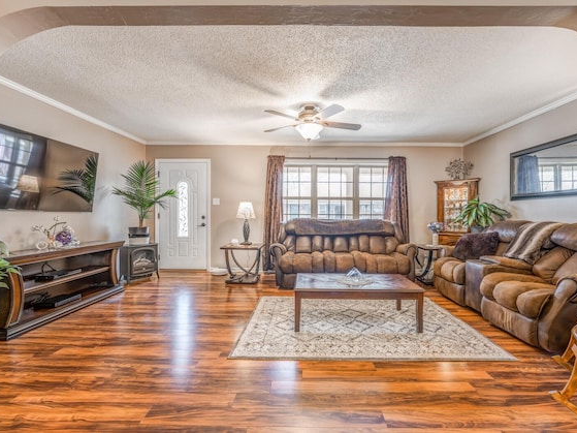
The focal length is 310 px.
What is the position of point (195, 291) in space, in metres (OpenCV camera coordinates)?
(-1.29, 1.05, 4.35)

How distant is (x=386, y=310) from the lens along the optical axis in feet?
11.1

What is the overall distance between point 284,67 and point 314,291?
203cm

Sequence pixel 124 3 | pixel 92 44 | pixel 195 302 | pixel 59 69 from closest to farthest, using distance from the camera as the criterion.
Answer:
1. pixel 124 3
2. pixel 92 44
3. pixel 59 69
4. pixel 195 302

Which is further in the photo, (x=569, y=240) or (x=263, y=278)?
(x=263, y=278)

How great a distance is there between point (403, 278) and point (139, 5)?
305cm

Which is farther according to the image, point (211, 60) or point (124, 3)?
point (211, 60)

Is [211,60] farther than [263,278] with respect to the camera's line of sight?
No

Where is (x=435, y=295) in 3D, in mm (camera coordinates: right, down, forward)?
(2002, 1068, 4077)

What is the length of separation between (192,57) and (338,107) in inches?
57.7

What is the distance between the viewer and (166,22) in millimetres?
1597

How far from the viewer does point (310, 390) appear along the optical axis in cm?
191

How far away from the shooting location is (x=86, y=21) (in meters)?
1.63

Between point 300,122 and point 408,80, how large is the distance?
1.27 metres

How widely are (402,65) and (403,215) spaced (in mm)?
3250

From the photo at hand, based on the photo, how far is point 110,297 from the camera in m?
4.12

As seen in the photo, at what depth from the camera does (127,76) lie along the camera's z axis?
3.05 m

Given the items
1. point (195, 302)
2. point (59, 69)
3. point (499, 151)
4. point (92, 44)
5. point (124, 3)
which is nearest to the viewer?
point (124, 3)

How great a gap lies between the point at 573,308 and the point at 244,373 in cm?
243

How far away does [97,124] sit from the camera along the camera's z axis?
4578 mm

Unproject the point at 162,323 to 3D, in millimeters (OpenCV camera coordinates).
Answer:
(-1243, 1067, 3106)

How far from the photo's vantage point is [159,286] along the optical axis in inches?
184

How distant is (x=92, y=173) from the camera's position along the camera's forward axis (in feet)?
14.1
